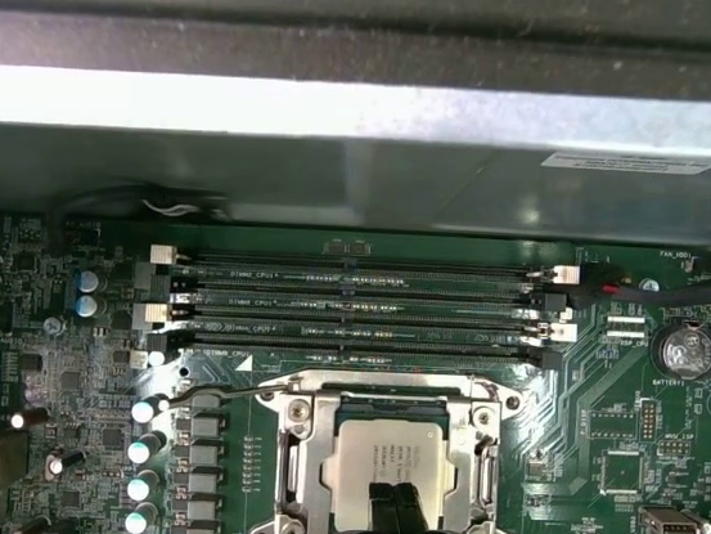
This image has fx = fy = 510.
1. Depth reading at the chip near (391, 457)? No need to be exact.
I'd estimate 184 millimeters.
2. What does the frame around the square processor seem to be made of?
Shiny metal
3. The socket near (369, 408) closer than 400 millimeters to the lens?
Yes.
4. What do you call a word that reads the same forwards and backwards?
A palindrome
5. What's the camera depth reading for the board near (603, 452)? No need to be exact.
Roughly 192 millimeters.
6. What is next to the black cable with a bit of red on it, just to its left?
The ends of the memory slots
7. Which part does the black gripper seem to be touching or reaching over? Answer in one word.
Processor
